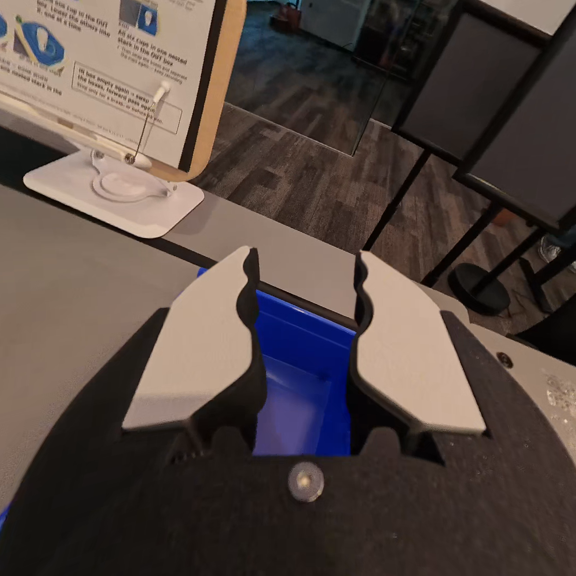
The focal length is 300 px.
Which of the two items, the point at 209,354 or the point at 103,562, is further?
the point at 209,354

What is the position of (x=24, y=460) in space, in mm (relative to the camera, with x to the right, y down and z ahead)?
(-225, 147, 280)

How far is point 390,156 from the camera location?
2873 millimetres

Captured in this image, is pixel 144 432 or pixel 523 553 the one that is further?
pixel 144 432

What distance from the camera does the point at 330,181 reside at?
7.288ft

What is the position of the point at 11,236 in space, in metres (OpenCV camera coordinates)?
(-0.356, -0.069, 0.409)

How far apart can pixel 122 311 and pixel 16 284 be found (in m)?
0.12

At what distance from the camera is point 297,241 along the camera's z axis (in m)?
0.56

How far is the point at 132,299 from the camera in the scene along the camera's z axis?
398 mm

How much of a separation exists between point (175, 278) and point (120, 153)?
0.17 meters

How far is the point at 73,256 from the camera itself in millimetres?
414

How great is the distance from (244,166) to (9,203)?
1.74m

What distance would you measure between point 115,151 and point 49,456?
0.38 metres

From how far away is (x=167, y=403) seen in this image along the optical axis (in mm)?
67

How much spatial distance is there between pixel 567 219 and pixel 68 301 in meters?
0.85

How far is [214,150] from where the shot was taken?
204.7 cm

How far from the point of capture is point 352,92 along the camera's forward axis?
403.1cm

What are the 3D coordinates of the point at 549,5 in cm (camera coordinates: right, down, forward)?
(234.5, -253.6, 236.9)

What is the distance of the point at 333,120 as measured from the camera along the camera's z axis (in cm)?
309.0

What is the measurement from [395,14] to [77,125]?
20.690ft
